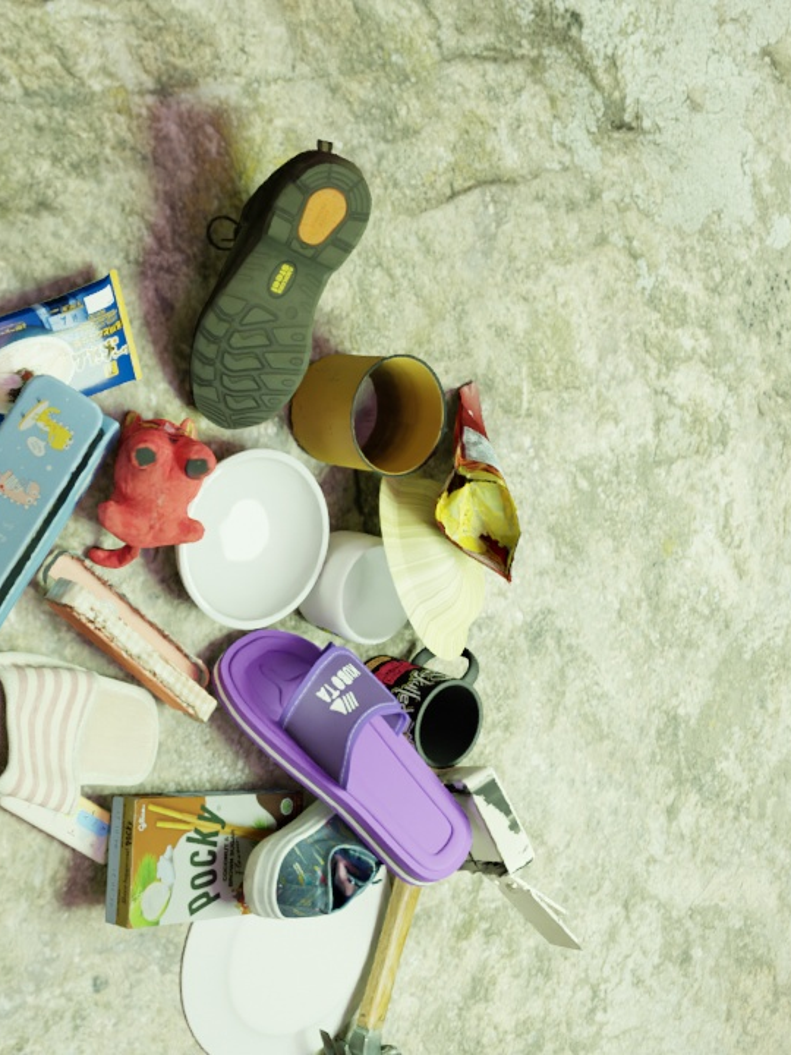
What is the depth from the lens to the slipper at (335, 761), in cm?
111.9
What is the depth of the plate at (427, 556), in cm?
118.7
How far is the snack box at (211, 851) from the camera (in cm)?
113.1
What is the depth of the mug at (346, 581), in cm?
118.4
